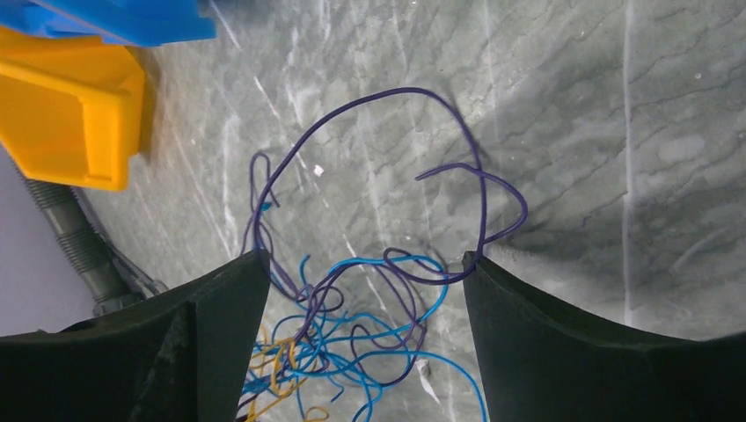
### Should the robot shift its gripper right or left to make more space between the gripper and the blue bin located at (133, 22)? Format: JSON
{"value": "right"}

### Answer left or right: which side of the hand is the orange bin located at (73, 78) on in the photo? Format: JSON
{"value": "left"}

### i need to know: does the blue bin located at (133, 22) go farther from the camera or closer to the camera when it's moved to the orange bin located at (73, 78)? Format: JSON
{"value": "farther"}

